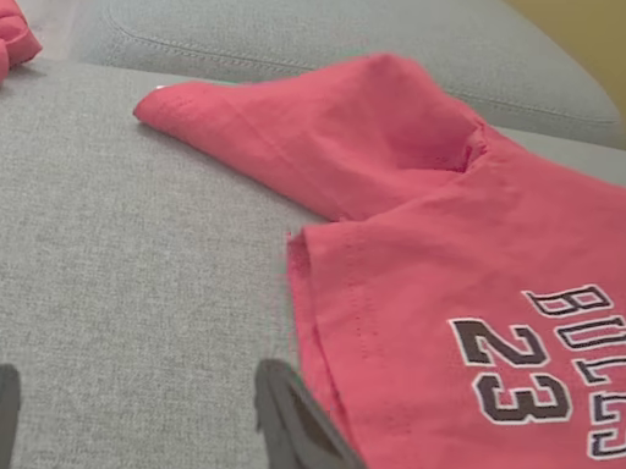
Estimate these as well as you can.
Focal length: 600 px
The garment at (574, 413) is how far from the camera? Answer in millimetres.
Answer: 204 millimetres.
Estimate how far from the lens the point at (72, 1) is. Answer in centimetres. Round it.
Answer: 158 centimetres.
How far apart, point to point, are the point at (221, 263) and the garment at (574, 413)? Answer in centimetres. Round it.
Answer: 12 centimetres.
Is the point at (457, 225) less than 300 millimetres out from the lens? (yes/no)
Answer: Yes.
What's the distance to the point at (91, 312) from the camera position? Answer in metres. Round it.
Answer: 0.18 metres.
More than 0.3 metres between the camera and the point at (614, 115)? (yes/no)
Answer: Yes.
